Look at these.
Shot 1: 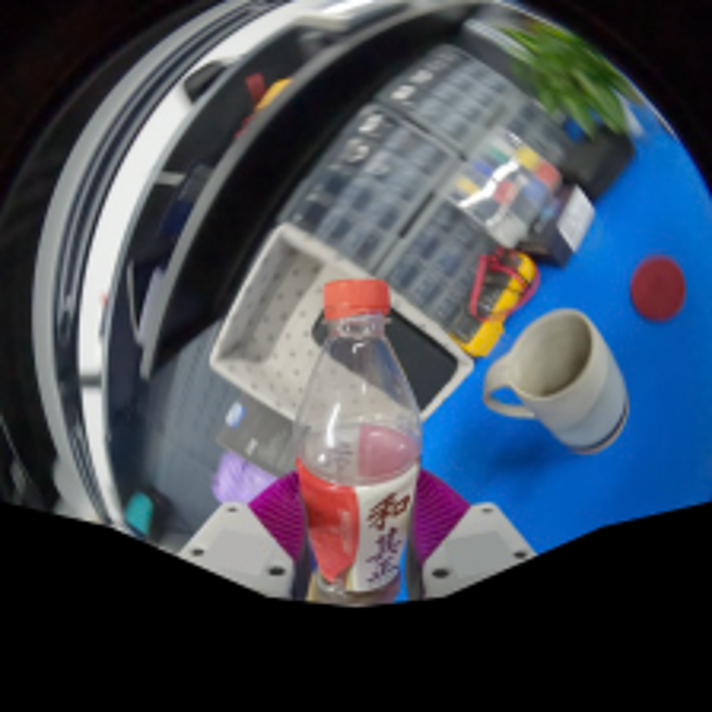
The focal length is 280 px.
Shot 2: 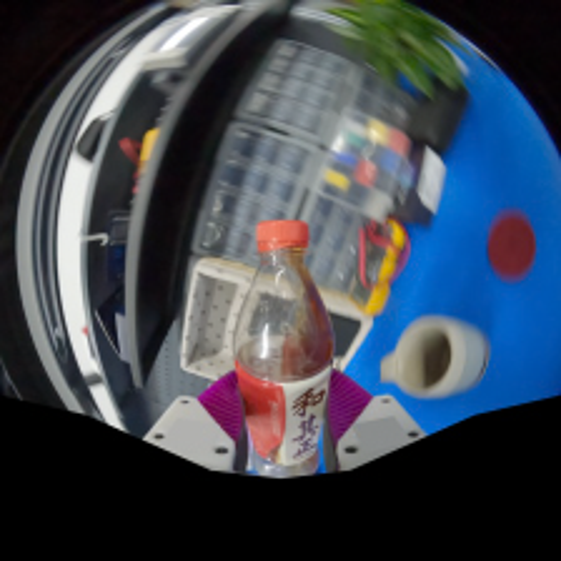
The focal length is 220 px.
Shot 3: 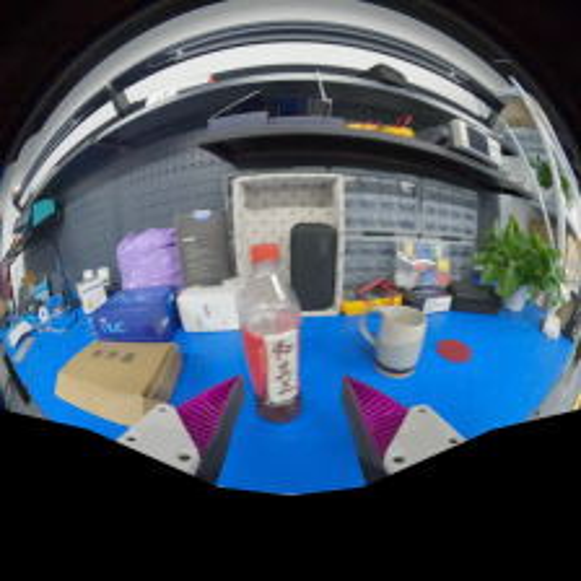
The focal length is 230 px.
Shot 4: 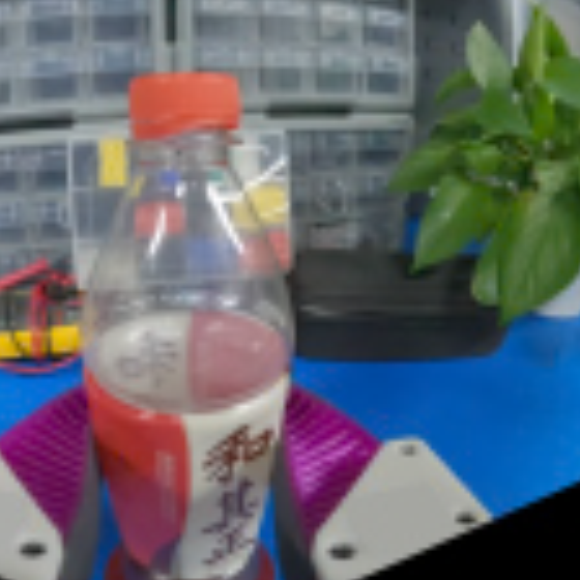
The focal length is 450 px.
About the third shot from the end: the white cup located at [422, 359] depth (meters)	0.191
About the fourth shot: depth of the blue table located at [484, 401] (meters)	0.353
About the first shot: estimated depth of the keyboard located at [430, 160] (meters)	0.359
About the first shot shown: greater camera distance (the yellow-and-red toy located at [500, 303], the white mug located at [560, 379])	yellow-and-red toy
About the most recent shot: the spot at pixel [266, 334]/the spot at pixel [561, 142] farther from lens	spot at pixel [561, 142]
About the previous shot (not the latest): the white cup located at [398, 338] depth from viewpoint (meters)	0.313
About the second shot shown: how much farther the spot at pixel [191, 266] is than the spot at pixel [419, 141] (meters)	0.164
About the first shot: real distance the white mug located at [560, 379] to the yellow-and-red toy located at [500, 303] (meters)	0.191
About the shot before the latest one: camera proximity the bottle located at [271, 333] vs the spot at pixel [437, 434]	spot at pixel [437, 434]
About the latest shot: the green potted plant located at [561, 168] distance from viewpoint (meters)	0.306
